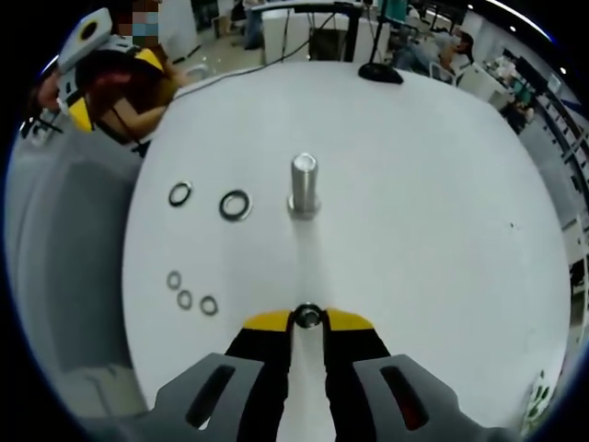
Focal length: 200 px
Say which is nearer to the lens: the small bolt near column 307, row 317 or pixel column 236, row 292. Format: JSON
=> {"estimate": "small bolt near column 307, row 317"}
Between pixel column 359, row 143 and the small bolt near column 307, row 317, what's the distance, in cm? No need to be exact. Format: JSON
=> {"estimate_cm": 21}
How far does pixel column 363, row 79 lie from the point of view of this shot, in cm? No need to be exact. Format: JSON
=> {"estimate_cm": 31}
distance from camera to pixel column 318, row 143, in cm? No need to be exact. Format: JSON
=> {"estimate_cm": 23}
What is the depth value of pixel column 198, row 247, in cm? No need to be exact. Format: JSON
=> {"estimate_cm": 18}
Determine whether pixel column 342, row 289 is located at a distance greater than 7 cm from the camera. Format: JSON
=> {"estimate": true}
